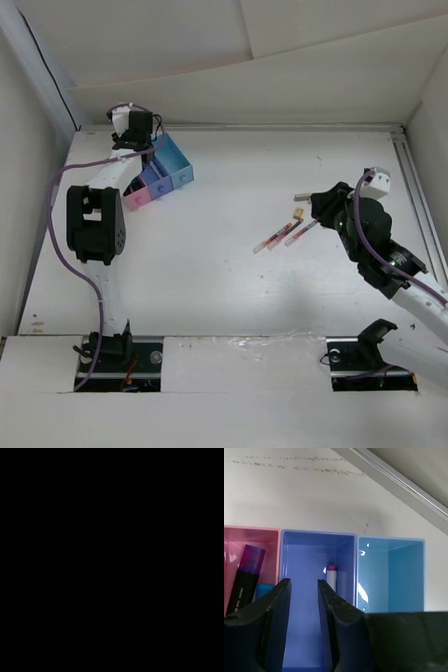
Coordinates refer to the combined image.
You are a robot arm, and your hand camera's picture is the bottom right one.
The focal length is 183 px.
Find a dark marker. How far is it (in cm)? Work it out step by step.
Location: (246, 576)
Opposite edges: (234, 579), (257, 585)
Apparent size = √((257 - 234)² + (585 - 579)²) = 24 px
Actual size ≈ 2.8 cm
Distance from the camera = focal length × actual size / apparent size = 183 × 2.8 / 24 = 21.3 cm
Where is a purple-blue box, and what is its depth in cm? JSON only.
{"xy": [300, 553], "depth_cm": 24.2}
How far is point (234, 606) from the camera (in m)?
0.218
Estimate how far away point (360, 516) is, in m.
0.261
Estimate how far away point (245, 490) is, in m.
0.247
